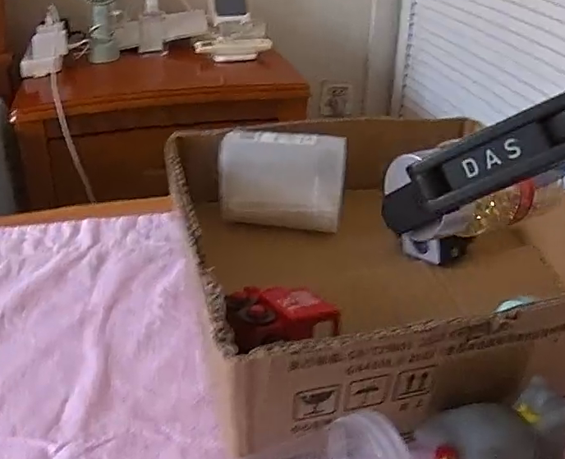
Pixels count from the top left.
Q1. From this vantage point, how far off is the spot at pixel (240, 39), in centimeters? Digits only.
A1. 110.5

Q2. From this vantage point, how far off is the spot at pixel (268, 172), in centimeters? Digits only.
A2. 41.2

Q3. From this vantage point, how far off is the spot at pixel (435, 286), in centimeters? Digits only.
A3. 38.3

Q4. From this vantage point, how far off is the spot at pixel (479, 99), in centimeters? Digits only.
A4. 109.2

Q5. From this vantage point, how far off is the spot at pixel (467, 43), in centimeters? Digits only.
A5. 110.0

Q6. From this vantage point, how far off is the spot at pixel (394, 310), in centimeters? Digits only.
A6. 36.1

